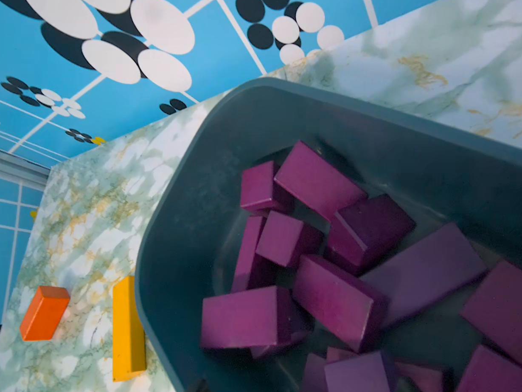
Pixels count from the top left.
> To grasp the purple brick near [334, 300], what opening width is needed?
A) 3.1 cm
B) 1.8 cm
A
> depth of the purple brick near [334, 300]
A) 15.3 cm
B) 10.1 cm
A
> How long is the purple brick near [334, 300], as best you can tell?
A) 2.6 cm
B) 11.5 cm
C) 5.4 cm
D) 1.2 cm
C
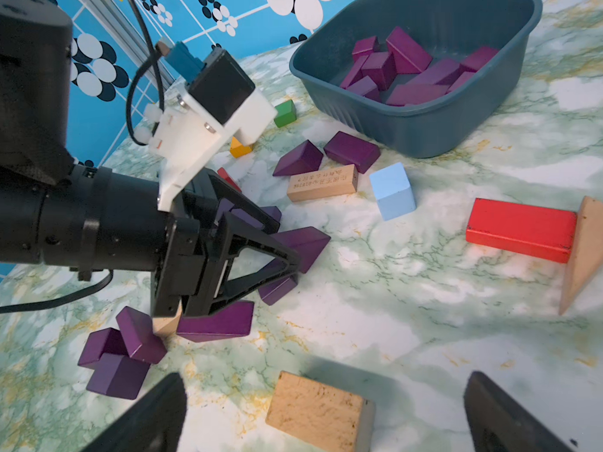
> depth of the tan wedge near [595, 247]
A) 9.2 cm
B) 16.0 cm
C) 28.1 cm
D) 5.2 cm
B
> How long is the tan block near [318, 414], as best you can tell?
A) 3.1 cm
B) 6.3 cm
B
